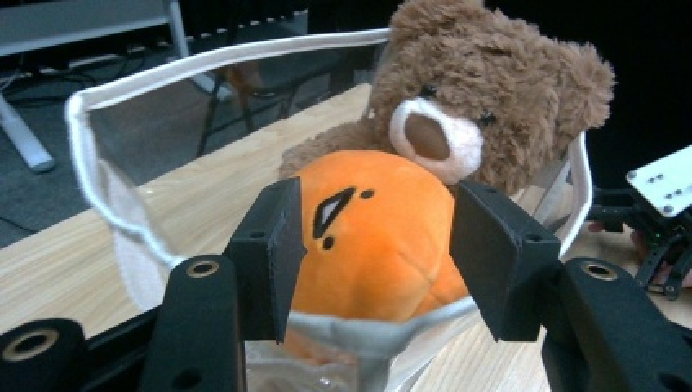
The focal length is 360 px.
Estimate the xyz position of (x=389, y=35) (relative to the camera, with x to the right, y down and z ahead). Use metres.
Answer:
(0.031, -0.114, 0.251)

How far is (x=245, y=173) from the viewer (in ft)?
1.48

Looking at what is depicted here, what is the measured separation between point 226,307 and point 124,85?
0.17 metres

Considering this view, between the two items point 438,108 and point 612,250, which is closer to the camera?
point 438,108

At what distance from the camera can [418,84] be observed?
0.21 m

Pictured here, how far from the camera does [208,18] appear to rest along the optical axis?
203.1cm

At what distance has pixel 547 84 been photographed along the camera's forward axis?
200mm

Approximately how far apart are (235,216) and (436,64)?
0.28 meters

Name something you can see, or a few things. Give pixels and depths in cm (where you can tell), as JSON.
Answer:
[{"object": "orange plush toy", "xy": [376, 237]}, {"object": "brown teddy bear", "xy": [480, 90], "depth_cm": 19.6}]

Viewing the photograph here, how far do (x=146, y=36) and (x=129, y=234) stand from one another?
2178 mm

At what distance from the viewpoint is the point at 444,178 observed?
0.21 m

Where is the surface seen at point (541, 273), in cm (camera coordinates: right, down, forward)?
(4.2, 1.6, 7.5)

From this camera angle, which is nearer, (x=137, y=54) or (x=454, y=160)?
(x=454, y=160)

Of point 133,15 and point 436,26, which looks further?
point 133,15

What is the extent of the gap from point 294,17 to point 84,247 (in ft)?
7.78

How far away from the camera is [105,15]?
4.817 ft

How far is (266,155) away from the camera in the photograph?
48.0 centimetres

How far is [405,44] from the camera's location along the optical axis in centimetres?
23.1
